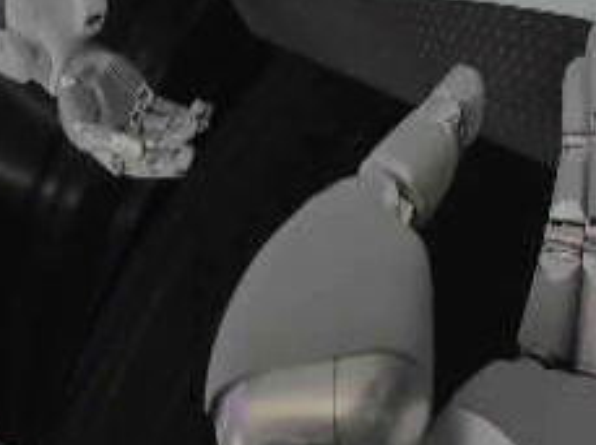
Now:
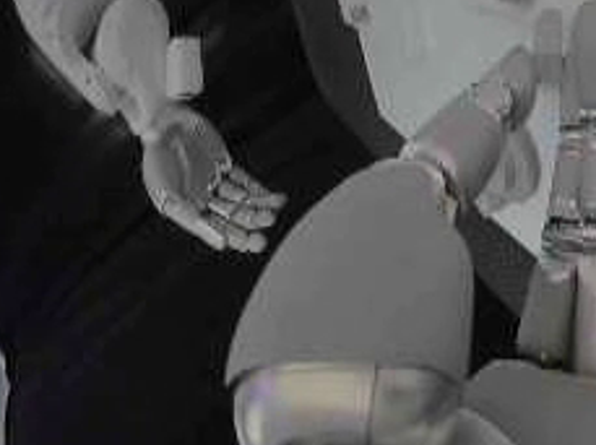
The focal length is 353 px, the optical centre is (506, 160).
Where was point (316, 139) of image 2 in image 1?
[269, 109]
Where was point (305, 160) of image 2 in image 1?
[263, 132]
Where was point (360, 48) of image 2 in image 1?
out of view
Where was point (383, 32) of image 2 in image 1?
out of view
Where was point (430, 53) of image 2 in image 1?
out of view
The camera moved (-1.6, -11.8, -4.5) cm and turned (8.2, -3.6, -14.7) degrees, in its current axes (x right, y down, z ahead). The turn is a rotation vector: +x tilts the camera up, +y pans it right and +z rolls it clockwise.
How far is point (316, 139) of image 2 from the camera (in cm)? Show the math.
Same point in image 1: (269, 109)
Lens distortion: too large to triangulate
Estimated depth ≈ 113.3 cm
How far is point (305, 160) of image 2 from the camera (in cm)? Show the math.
Same point in image 1: (263, 132)
Lens distortion: too large to triangulate
Estimated depth ≈ 106.9 cm
